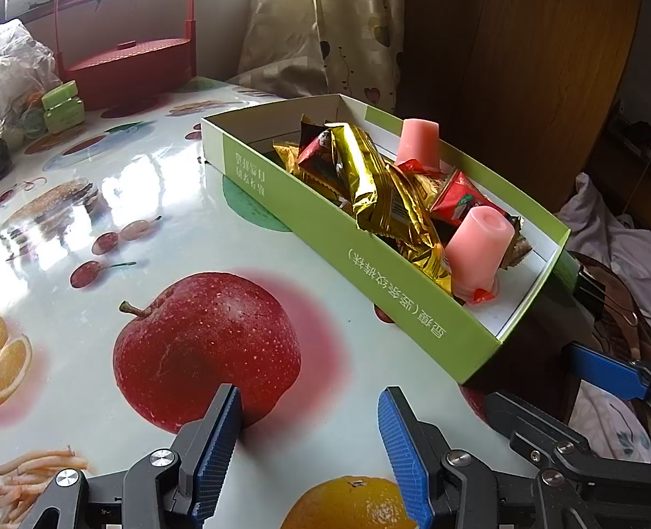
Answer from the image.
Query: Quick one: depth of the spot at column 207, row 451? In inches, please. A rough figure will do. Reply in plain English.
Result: The z-distance from the camera to the spot at column 207, row 451 is 3in.
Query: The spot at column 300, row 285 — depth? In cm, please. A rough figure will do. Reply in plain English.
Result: Seen from the camera, the spot at column 300, row 285 lies at a depth of 16cm.
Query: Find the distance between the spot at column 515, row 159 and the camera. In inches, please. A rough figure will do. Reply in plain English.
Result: The z-distance from the camera to the spot at column 515, row 159 is 31in.
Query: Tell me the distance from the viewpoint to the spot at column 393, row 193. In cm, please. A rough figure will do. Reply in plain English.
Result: Along the camera's viewing axis, the spot at column 393, row 193 is 16cm out.
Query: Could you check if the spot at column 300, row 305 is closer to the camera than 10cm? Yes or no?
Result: no
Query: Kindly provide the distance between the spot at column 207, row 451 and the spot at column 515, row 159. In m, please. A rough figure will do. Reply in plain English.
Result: The direct distance between the spot at column 207, row 451 and the spot at column 515, row 159 works out to 0.97m.
